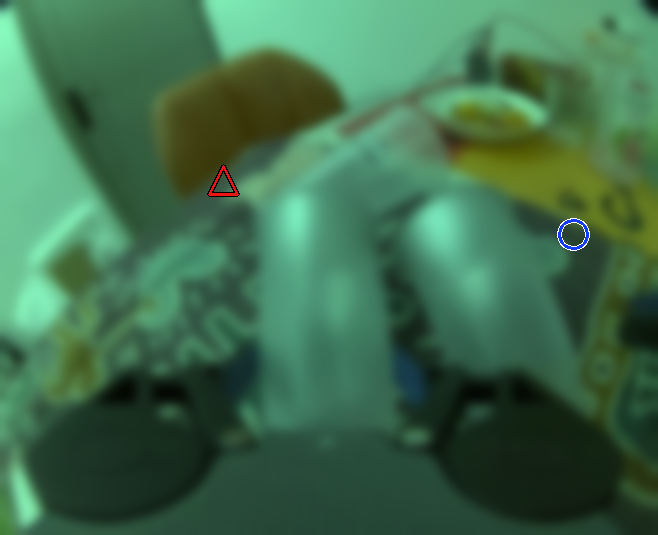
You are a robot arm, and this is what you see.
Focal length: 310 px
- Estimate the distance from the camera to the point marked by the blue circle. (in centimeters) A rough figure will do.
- 18 cm
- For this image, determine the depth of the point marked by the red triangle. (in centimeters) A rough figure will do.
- 39 cm
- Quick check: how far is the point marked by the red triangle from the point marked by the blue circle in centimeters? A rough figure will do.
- 41 cm
